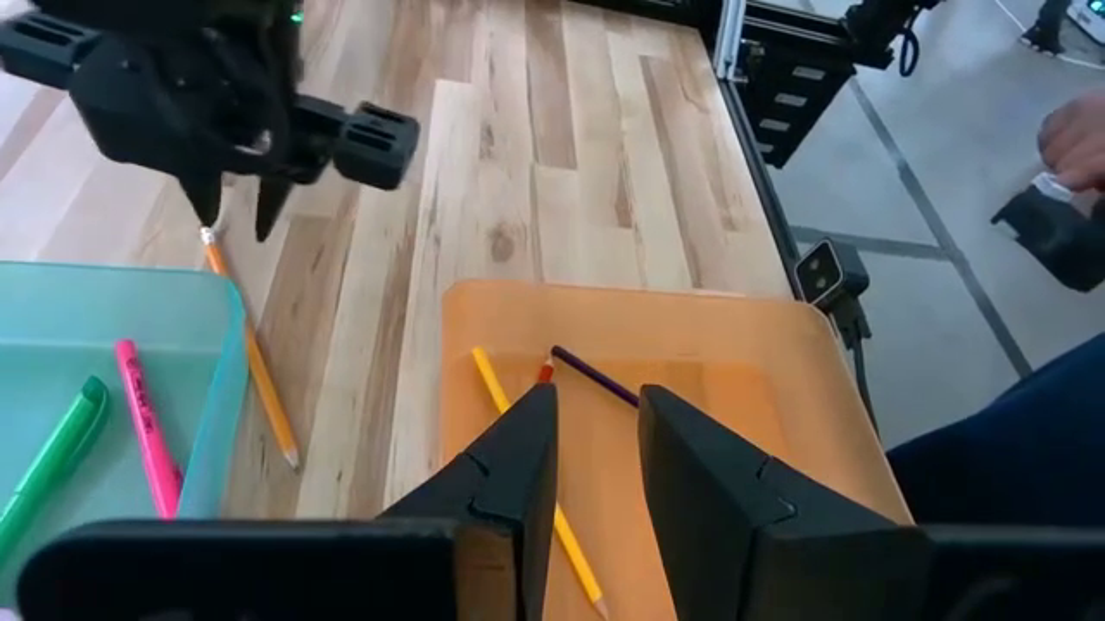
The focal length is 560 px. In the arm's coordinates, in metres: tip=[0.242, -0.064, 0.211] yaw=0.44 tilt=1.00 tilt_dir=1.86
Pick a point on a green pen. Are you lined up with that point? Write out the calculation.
Green pen: pixel (50, 464)
Where the gripper would land if lowered vertically: (480, 607)
Offset right in the image ≈ -0.216 m
Offset up in the image ≈ 0.054 m
Image right, in the arm's axes = (cos(yaw), sin(yaw)) = (cos(0.44), sin(0.44)) = (0.905, 0.426)
Image up, in the arm's axes = (-sin(yaw), cos(yaw)) = (-0.426, 0.905)
Move = offset right * image right + offset up * image up = -0.216 * (0.905, 0.426) + 0.054 * (-0.426, 0.905) = (-0.218, -0.043) m
New position = tip + move = (0.242, -0.064) + (-0.218, -0.043) = (0.024, -0.107) m
Distance to move = sqrt((-0.218)^2 + (-0.043)^2) = 0.222 m
Lined up (within 0.02 m)? 0.222 >= 0.02, so no
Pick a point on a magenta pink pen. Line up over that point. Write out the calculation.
Magenta pink pen: pixel (149, 451)
Where the gripper would land if lowered vertically: (480, 607)
Offset right in the image ≈ -0.176 m
Offset up in the image ≈ 0.064 m
Image right, in the arm's axes = (cos(yaw), sin(yaw)) = (cos(0.44), sin(0.44)) = (0.905, 0.426)
Image up, in the arm's axes = (-sin(yaw), cos(yaw)) = (-0.426, 0.905)
Move = offset right * image right + offset up * image up = -0.176 * (0.905, 0.426) + 0.064 * (-0.426, 0.905) = (-0.187, -0.017) m
New position = tip + move = (0.242, -0.064) + (-0.187, -0.017) = (0.055, -0.081) m
Distance to move = sqrt((-0.187)^2 + (-0.017)^2) = 0.188 m
Lined up before the move (within 0.02 m)? 0.188 >= 0.02, so no
